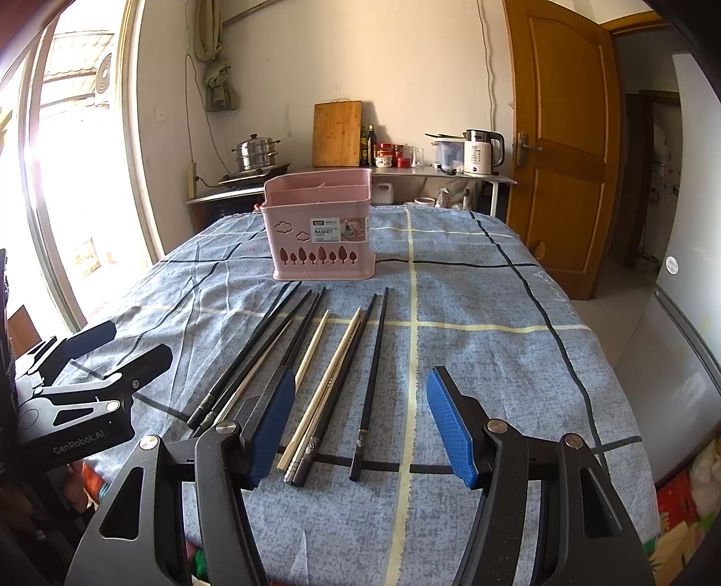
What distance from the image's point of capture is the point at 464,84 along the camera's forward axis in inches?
47.52

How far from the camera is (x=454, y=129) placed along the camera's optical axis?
1.388 meters

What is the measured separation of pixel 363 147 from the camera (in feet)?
4.951

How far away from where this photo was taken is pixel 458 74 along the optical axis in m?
1.173

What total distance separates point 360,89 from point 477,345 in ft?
5.699

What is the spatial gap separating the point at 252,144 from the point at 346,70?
0.759m

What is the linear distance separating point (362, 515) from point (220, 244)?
0.581 meters

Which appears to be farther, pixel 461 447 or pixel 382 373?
pixel 382 373

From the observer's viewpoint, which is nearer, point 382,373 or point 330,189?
point 382,373

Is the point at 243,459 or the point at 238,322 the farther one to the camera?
the point at 238,322

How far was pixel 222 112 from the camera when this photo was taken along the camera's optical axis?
1.447 m

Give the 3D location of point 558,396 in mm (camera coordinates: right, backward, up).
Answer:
(174, -185, -81)

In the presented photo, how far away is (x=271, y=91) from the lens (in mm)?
1382

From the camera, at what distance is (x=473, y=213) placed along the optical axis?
23.94 inches

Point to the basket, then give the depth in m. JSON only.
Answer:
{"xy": [321, 230], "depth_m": 0.349}

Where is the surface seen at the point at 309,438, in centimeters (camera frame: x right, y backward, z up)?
(-3.5, -18.2, -9.8)

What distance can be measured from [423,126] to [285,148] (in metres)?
0.900

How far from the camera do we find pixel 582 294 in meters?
1.447
